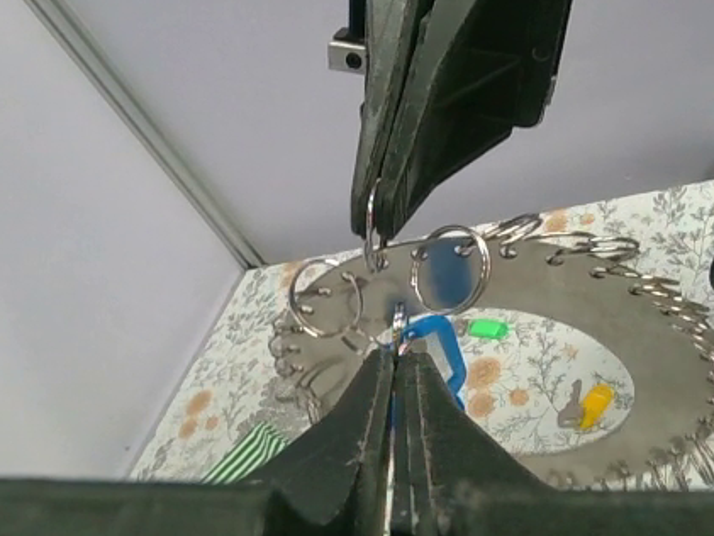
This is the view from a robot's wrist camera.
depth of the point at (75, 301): 85.9cm
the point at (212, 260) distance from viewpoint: 106.7cm
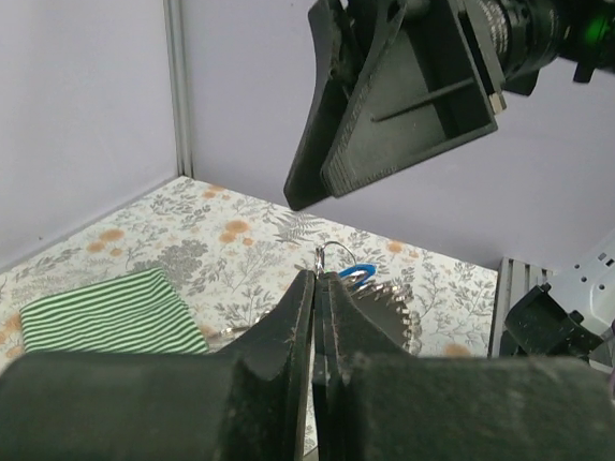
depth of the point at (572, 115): 63.1cm
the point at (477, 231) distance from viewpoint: 78.6cm
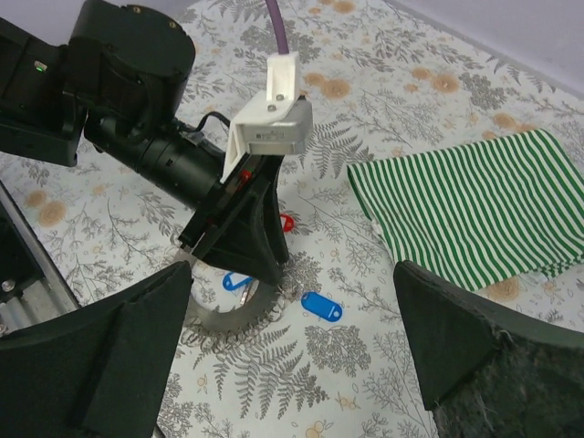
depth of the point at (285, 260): 37.4cm
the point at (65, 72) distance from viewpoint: 24.3cm
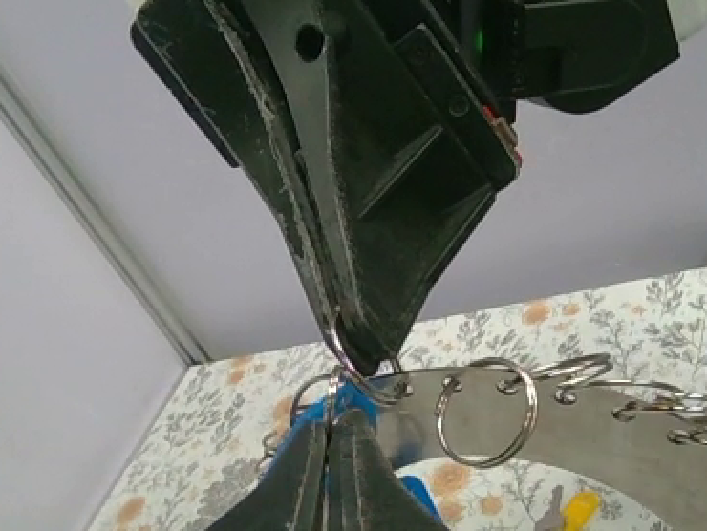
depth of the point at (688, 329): 67.5cm
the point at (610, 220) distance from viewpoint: 80.5cm
